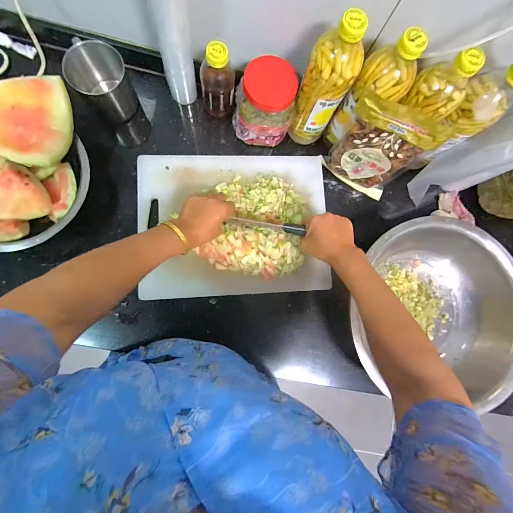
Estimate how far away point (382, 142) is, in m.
0.518
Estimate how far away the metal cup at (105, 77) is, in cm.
55.1
